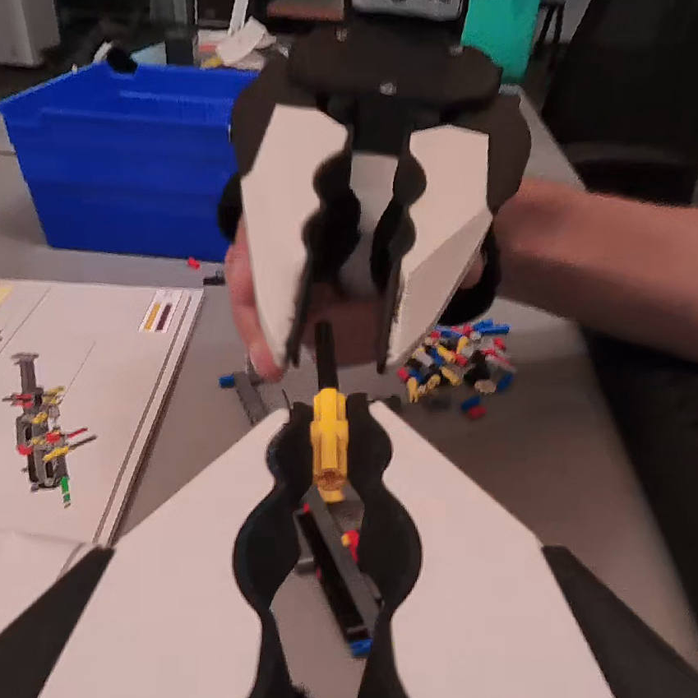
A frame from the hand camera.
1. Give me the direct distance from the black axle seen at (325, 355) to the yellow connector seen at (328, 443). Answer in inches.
1.3 in.
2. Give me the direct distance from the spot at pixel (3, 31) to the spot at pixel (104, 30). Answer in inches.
184.8 in.
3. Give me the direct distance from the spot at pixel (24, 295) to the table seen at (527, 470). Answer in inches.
14.2 in.
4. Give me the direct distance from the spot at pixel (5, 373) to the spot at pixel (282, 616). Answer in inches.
9.4 in.
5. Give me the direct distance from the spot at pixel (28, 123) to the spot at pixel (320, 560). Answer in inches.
16.1 in.
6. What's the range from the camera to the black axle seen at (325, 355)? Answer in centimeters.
16.1 cm.
